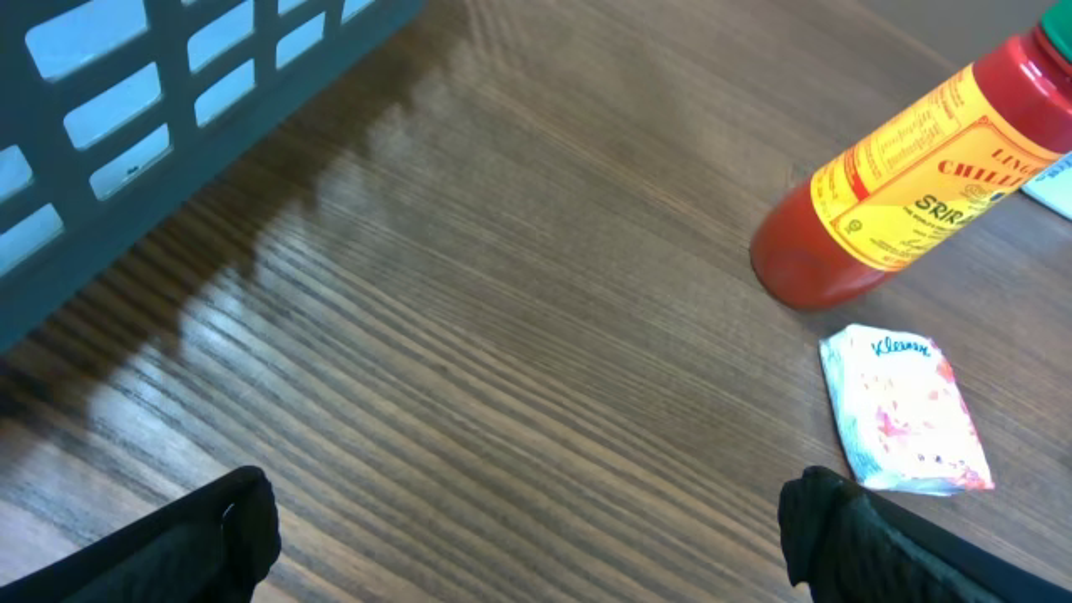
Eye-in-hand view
<question>Going by the picture, should the packet at pixel (910,438) be shifted right or left to make it more off-centre?</question>
<answer>Right.</answer>
<question>Nudging the bottle at pixel (980,134) so it sits nearer the image's vertical centre line means moving it which way, left or right?</question>
<answer>Left.</answer>
<question>Should the camera swing left or right to carry the bottle at pixel (980,134) away from the centre of the view?</question>
<answer>Left.</answer>
